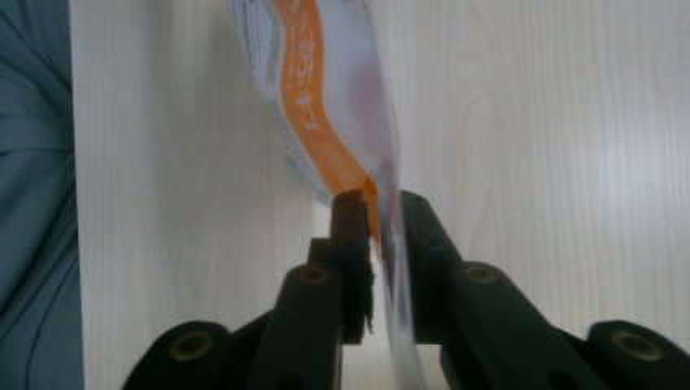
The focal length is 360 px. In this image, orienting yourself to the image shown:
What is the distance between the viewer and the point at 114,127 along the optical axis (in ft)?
0.679

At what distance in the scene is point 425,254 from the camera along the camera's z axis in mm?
73

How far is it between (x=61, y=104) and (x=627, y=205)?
42.7 cm

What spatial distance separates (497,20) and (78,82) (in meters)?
0.279

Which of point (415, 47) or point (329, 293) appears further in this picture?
point (415, 47)

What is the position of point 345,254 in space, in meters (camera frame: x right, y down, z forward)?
(0.000, 0.013, 0.076)

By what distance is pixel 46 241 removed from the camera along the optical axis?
9.89 inches

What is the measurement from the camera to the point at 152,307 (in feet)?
0.687

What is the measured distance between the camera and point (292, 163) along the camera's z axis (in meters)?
0.227

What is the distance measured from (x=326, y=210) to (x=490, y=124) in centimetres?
13.5

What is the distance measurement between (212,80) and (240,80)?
0.65 inches

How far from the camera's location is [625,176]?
277 millimetres

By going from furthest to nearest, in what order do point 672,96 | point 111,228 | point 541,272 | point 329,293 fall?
point 672,96
point 541,272
point 111,228
point 329,293

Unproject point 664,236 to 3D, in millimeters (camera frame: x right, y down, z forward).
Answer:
(259, 34, 284)

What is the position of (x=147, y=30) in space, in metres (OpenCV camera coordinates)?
(-0.119, -0.099, 0.212)

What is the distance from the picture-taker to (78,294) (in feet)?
0.833

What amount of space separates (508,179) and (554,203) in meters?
0.043

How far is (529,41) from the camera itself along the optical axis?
263 mm

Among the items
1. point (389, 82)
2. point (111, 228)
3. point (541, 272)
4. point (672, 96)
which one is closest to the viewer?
point (111, 228)

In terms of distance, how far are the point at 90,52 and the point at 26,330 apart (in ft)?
0.666

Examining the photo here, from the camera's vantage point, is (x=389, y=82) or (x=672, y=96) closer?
(x=389, y=82)

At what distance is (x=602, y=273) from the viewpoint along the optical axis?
10.71 inches

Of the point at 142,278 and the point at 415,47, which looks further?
the point at 415,47
